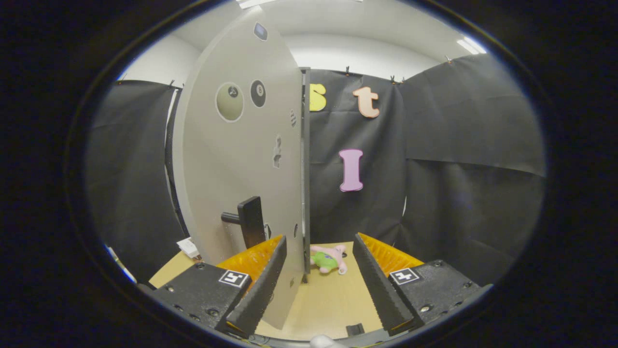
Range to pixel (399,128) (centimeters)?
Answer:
It's roughly 101.4 centimeters from the lens.
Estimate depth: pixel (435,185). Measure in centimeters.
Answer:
Approximately 80.5 centimeters.
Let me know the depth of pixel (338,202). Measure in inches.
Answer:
42.9 inches from the camera.
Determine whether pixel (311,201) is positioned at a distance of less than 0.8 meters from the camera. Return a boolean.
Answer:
False
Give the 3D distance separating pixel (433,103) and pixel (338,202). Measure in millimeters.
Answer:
About 1058 millimeters apart.
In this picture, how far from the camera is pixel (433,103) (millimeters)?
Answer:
693 millimeters or so.
